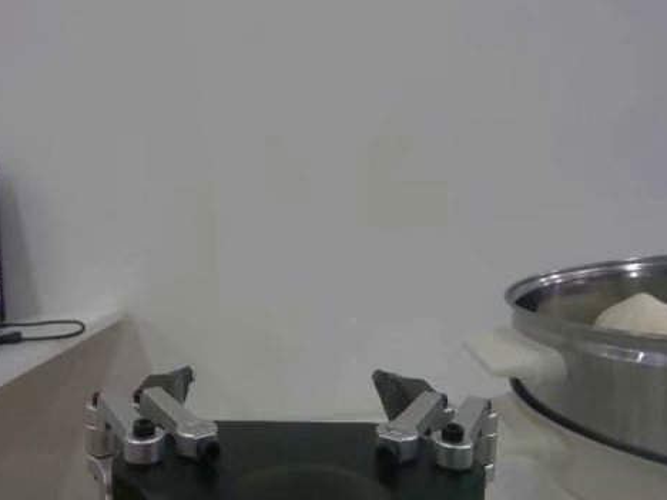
(1) What's the span of the handle at (x=510, y=353) along its longest direction?
Solution: 2.5 inches.
(2) Give the depth of the handle at (x=510, y=353) relative to the camera.
Solution: 13.0 inches.
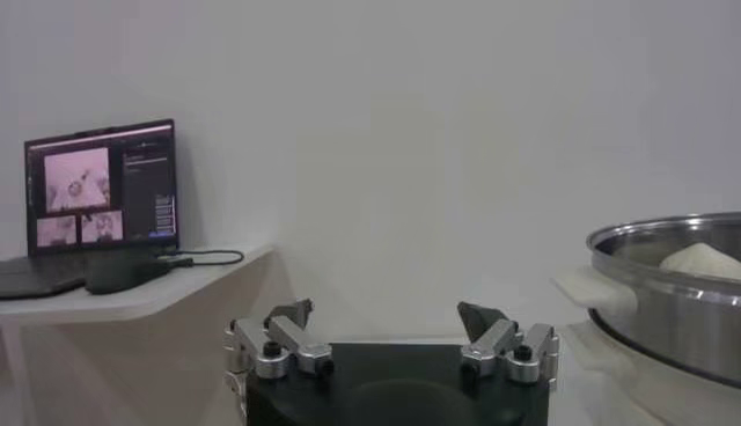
(3) Give the depth of the handle at (x=593, y=291) relative to the camera.
Solution: 12.8 inches.
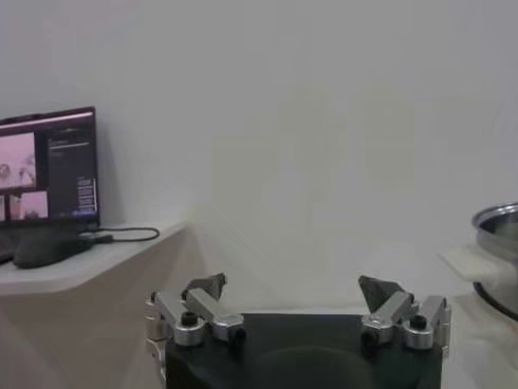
(4) Give the depth of the laptop at (x=26, y=155) relative to the camera.
Solution: 29.4 inches.
